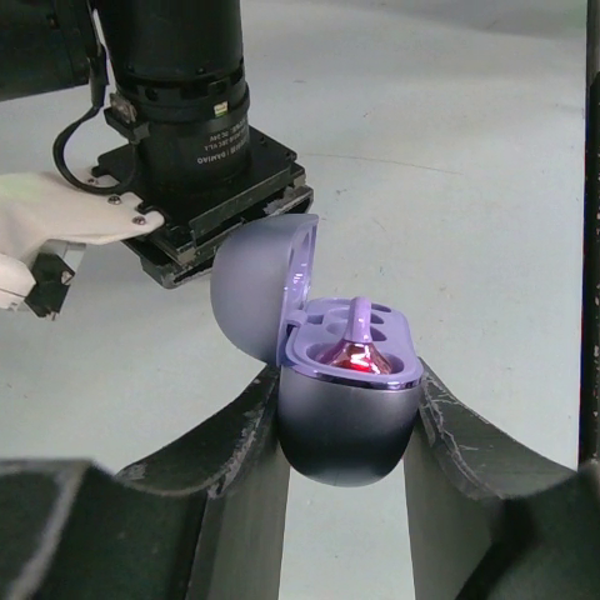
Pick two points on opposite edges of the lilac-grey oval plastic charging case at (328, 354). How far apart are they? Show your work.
Physical size: about 5.9 cm
Edge pixels: (260, 220), (388, 471)
Size in the image = sqrt((388 - 260)^2 + (471 - 220)^2) = 282 px
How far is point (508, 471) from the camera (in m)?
0.07
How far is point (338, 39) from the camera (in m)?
0.45
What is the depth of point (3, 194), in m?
0.23
